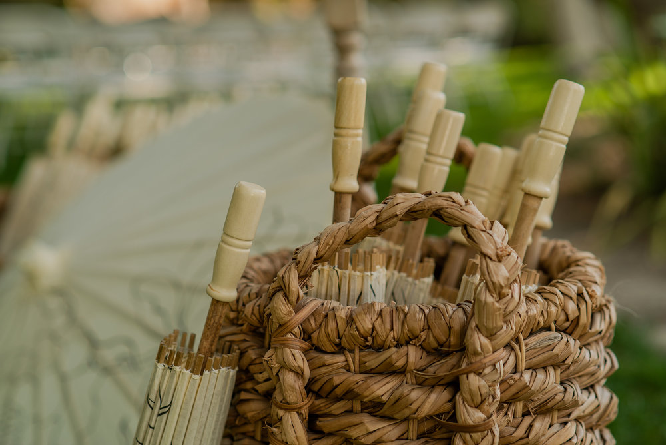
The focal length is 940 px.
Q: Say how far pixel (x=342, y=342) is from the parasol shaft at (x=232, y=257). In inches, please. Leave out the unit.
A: 4.0
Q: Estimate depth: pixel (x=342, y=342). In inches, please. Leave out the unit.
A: 24.9
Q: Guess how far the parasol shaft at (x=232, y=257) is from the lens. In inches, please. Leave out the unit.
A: 26.1
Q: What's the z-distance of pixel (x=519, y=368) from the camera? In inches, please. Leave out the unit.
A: 24.9
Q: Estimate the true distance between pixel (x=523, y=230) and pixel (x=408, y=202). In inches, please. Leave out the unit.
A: 4.6
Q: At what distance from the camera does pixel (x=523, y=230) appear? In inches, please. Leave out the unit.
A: 27.7
